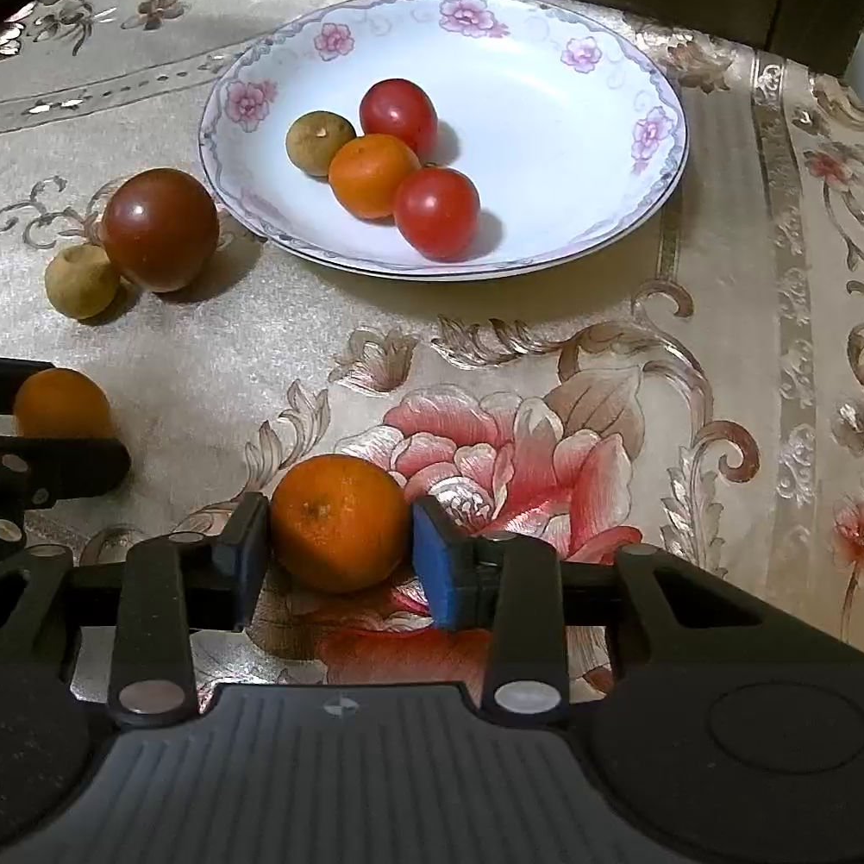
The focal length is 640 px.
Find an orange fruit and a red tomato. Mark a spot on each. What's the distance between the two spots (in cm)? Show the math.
Orange fruit: at (339, 515), depth: about 12.7 cm
Red tomato: at (435, 203), depth: about 18.8 cm
Gap in the image plane: about 8.3 cm
Depth gap = 18.8 - 12.7 = 6.1 cm
Straight-line distance = sqrt(gap in the image plane^2 + depth gap^2) = sqrt(8.3^2 + 6.1^2) = 10.3 cm
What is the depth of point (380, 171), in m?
0.201
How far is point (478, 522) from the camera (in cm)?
16.3
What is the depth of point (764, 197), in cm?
21.4
